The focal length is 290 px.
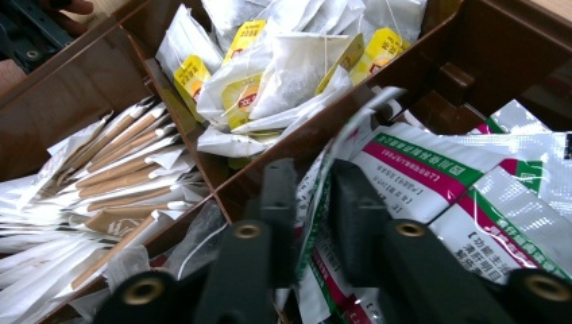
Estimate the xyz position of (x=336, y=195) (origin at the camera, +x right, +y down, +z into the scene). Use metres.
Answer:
(0.015, 0.010, 0.084)

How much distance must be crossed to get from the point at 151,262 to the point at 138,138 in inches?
2.78

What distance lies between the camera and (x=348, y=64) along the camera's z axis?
0.133 metres

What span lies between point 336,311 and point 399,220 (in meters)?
0.044

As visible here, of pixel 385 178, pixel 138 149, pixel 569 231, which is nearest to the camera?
pixel 569 231

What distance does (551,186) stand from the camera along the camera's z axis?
9.2cm

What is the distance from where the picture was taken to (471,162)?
0.094m

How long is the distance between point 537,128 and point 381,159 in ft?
0.195

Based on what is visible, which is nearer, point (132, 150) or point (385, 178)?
point (385, 178)

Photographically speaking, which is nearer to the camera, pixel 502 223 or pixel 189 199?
pixel 502 223

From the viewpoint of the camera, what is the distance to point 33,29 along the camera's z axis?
18.8 cm

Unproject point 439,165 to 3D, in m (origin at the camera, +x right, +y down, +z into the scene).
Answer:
(0.052, 0.001, 0.099)

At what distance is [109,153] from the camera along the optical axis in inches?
6.28

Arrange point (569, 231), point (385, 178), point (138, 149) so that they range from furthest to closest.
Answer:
point (138, 149) > point (385, 178) > point (569, 231)

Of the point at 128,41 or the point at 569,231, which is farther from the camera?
the point at 128,41

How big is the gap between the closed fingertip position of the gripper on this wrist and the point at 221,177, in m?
0.039

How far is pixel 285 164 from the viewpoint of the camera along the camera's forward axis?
0.098 metres

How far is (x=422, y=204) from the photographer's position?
91 mm

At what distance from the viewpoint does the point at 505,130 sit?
0.118 m

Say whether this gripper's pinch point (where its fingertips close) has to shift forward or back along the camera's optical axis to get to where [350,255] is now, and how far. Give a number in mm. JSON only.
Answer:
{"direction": "back", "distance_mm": 40}

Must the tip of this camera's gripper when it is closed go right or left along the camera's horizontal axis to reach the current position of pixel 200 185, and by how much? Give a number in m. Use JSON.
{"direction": "left", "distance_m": 0.045}

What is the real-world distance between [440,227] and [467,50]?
8.4cm

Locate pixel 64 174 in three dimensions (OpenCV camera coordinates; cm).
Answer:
(-11.9, 0.7, 15.7)

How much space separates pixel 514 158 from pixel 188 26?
0.547 ft

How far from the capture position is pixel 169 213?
117 mm

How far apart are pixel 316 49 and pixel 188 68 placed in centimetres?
7.6

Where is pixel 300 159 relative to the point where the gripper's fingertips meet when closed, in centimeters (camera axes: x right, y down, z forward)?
(-0.2, -0.7, 1.9)
